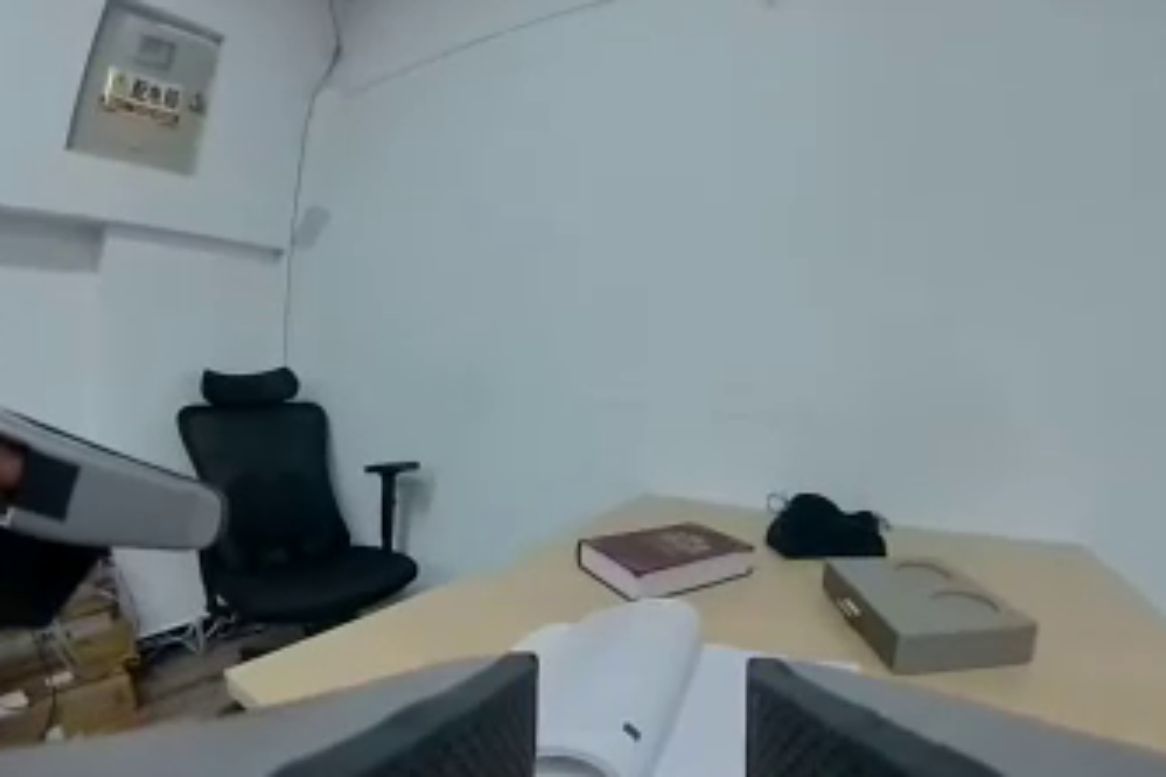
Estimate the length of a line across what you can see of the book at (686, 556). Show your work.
Physical span ≈ 23.9 cm
Edges: (591, 573), (750, 546)
Apparent span = √((750 - 591)² + (573 - 546)²) = 161 px
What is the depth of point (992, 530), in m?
0.993
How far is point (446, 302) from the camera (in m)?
1.519
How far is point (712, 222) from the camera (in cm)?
120.0
